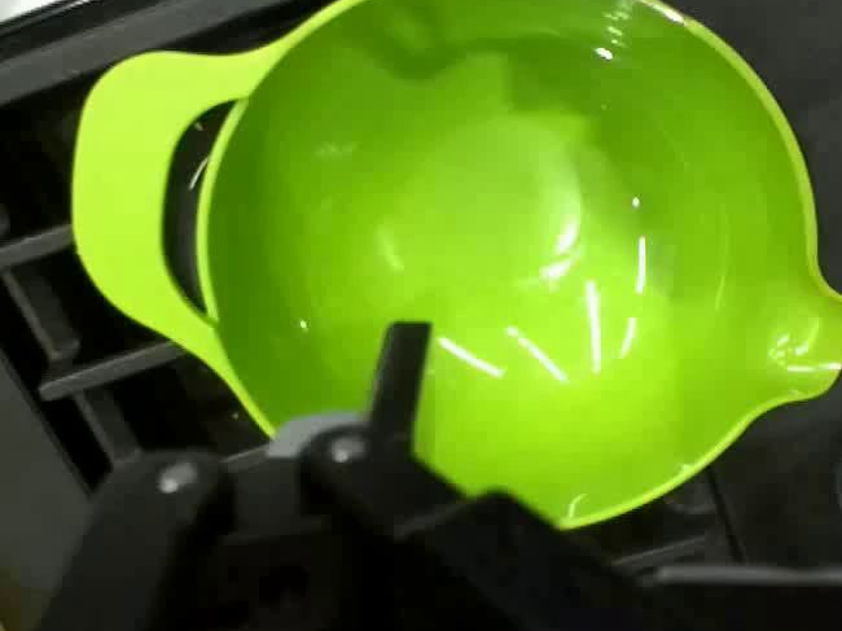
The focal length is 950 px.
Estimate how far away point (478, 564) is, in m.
0.088
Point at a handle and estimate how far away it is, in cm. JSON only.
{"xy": [158, 88], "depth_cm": 27.4}
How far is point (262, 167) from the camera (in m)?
0.302
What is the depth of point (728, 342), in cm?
32.9
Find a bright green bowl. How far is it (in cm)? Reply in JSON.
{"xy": [509, 172], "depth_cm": 35.8}
